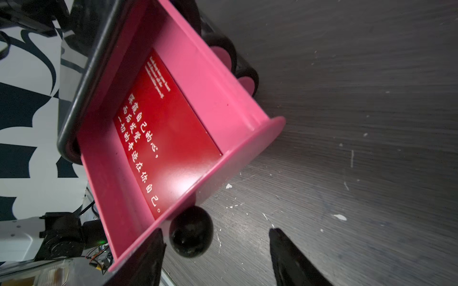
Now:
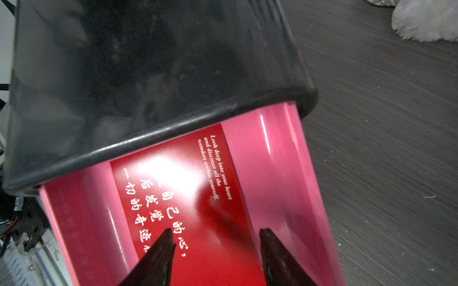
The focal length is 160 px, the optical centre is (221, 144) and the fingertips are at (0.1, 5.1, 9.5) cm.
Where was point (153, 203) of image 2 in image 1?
[134, 129]
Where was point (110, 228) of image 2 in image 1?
[119, 165]
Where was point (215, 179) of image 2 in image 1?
[158, 83]
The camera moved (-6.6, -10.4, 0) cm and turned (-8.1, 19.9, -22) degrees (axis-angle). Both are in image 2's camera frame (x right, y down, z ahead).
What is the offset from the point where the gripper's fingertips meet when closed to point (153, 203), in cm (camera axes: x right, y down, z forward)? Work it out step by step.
Same point in image 1: (134, 129)
Lens distortion: small
Without the rotation = (134, 129) rotated by (8.1, -19.9, 22) degrees = (59, 41)
Parallax in y = 41 - 203 = -162 px
Pixels from centre = 41 - 144 = -103 px
Depth = (focal length * move down - pixels from centre * move ahead) / parallax = (160 * (-10.4) - (-103) * 0) / (-162) = (-1664 - 0) / (-162) = -1664 / (-162) = 10.3 cm
Right of the camera: about -4.3 cm
Down from the camera: about 3.6 cm
Offset = (right, down, depth) - fingertips = (-4.3, 3.6, 10.3) - (0.1, 5.1, 9.5) = (-4.4, -1.5, 0.8) cm
Would closing now pinch that exact spot? maybe
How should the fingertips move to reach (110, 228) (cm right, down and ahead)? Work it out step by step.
Same point in image 1: (119, 165)
Lens distortion: small
Without the rotation = (119, 165) rotated by (8.1, -19.9, 22) degrees = (17, 77)
Parallax in y = 77 - 228 = -151 px
Pixels from centre = 77 - 144 = -67 px
Depth = (focal length * move down - pixels from centre * move ahead) / parallax = (160 * (-10.4) - (-67) * 0) / (-151) = (-1664 - 0) / (-151) = -1664 / (-151) = 11.0 cm
Right of the camera: about -7.6 cm
Down from the camera: about 5.4 cm
Offset = (right, down, depth) - fingertips = (-7.6, 5.4, 11.0) - (0.1, 5.1, 9.5) = (-7.7, 0.3, 1.5) cm
Would closing now pinch that exact spot? no
